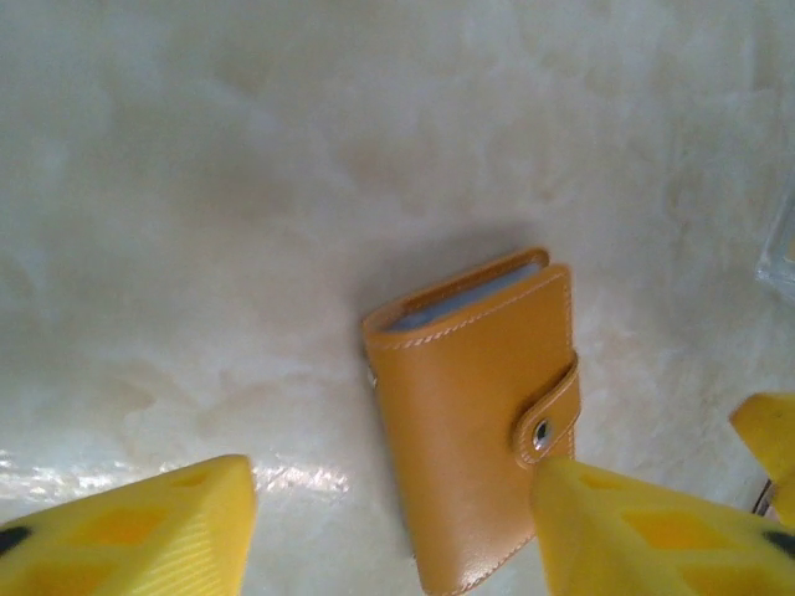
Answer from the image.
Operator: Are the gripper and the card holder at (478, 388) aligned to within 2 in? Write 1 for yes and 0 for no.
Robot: 1
